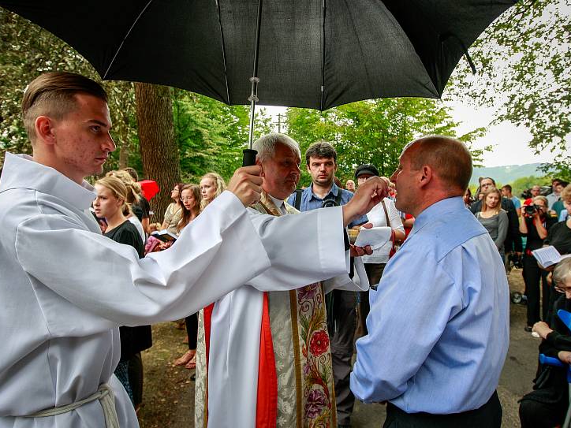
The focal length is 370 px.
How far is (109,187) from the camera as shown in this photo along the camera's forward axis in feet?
11.0

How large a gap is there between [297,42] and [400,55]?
1.96 ft

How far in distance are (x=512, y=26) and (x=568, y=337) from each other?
9571 millimetres

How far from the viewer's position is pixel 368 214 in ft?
14.8

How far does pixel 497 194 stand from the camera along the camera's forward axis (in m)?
6.26

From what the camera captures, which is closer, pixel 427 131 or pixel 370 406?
pixel 370 406

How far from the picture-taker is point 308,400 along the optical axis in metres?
2.16

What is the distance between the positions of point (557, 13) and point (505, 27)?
3.77 ft

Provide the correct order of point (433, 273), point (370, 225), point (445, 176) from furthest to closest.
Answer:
1. point (370, 225)
2. point (445, 176)
3. point (433, 273)

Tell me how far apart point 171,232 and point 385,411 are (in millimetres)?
3933

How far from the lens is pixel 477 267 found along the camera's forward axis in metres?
1.54

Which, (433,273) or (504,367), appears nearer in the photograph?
(433,273)

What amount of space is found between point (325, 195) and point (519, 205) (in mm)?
10431

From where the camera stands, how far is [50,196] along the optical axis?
48.6 inches

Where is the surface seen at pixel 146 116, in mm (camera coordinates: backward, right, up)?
(-7663, -2872, 2017)

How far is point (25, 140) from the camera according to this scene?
25.5 feet

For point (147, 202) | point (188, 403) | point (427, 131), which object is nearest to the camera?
point (188, 403)

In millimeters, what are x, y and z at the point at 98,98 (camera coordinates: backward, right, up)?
(-1428, -717, 446)

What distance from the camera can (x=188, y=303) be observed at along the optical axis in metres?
1.16

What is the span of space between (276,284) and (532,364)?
14.9ft

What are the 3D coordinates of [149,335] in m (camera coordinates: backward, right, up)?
(-3.07, -1.12, -1.00)

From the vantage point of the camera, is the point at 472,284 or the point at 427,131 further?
the point at 427,131

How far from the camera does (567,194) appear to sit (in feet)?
15.3
